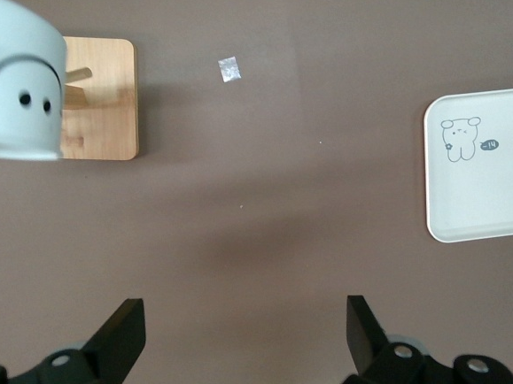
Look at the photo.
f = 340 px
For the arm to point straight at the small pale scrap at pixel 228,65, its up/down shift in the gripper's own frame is 18 centimetres up.
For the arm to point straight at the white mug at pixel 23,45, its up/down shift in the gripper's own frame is 13 centimetres up.
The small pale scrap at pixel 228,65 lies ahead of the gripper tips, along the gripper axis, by 32 centimetres.
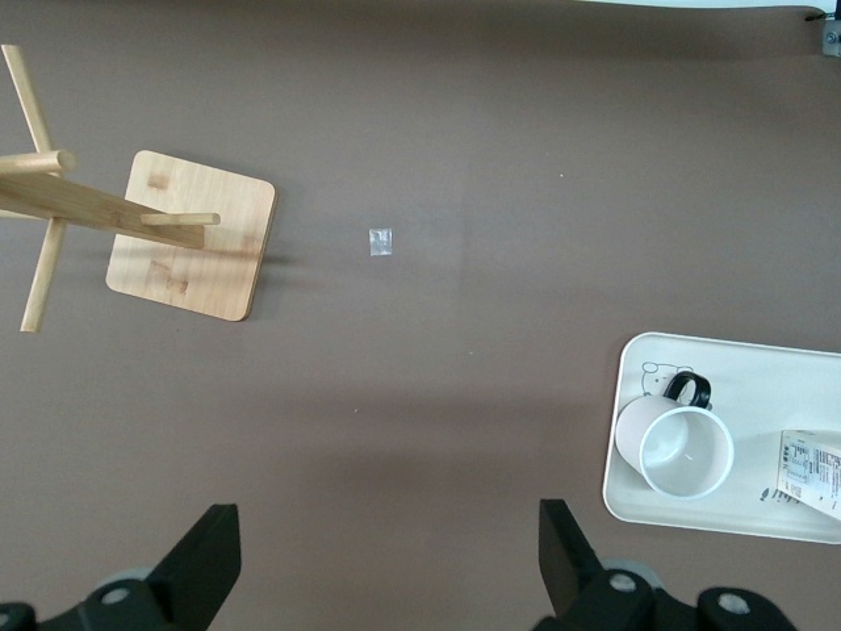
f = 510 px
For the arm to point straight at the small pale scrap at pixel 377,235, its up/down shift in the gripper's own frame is 12 centimetres up.
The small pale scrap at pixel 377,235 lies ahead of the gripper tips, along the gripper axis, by 42 centimetres.
